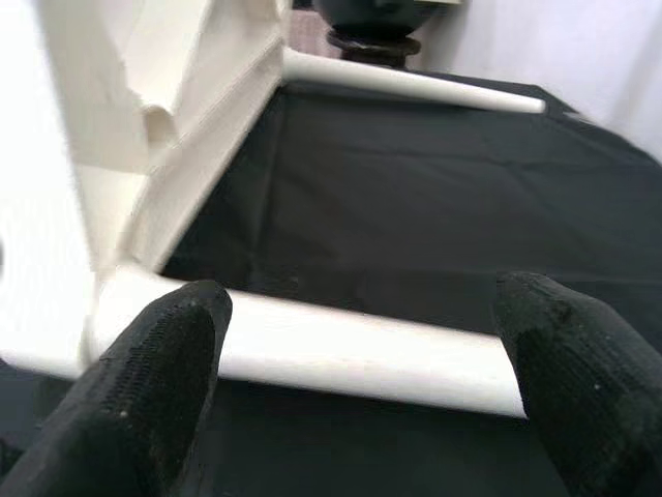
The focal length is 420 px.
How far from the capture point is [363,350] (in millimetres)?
180

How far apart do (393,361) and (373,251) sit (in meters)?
0.154

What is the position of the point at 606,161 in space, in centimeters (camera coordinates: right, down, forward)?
(35.0, -11.1, 54.1)

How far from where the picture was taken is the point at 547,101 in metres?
0.748

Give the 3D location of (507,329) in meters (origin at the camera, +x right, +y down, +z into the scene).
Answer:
(0.038, 0.018, 0.093)

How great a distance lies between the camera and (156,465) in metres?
0.063

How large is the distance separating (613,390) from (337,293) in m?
0.218

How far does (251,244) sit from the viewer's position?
304 mm

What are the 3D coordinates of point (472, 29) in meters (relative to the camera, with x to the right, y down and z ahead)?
(0.344, -0.546, 1.056)

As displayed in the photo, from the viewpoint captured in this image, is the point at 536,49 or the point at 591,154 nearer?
the point at 591,154

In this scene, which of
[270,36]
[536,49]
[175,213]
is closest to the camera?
[175,213]

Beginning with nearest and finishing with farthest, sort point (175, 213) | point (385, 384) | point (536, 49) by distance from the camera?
point (385, 384)
point (175, 213)
point (536, 49)

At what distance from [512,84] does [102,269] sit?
838 millimetres

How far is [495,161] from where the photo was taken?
505mm

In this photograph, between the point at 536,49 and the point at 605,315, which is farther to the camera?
the point at 536,49

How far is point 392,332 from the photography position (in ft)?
0.612

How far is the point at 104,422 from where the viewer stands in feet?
0.187

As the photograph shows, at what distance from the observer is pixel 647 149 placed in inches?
23.55

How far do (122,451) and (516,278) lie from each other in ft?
0.270

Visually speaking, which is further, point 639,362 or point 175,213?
point 175,213

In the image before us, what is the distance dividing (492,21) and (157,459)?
1.128m

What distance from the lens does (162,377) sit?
67 millimetres

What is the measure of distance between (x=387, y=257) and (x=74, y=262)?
0.215 meters
